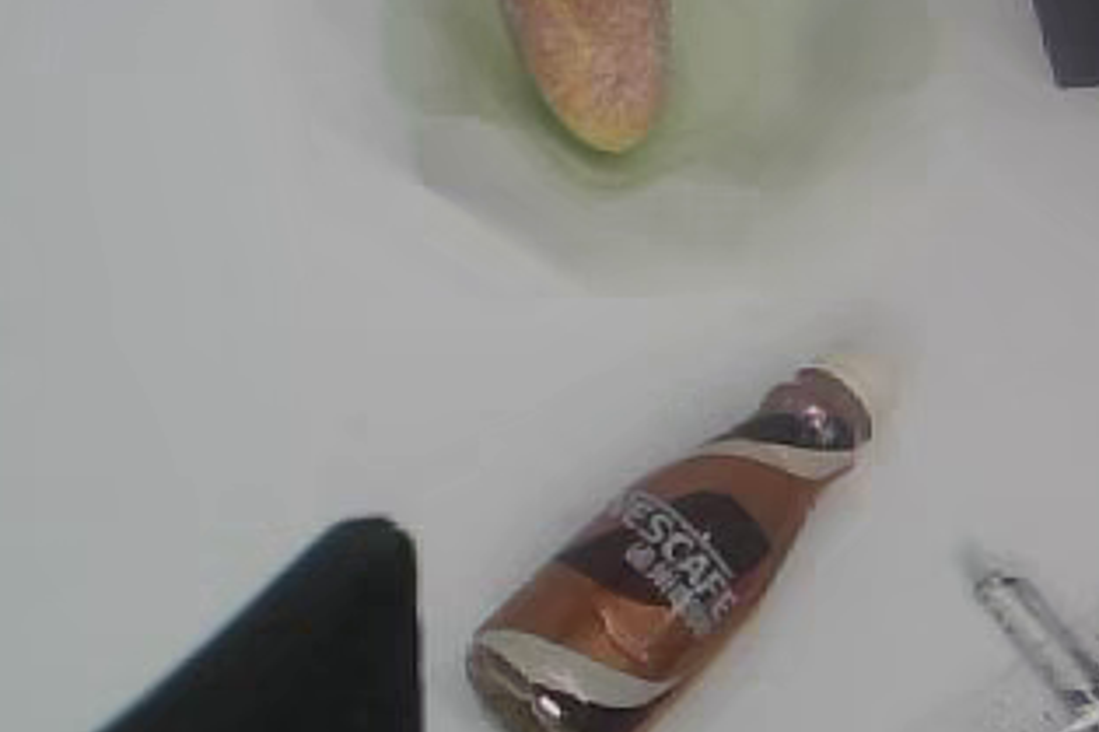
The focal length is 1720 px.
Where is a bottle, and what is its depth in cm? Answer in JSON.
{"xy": [624, 618], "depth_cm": 50.2}
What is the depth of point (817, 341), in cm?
62.6
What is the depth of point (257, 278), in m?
0.610
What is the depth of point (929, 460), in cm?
60.6
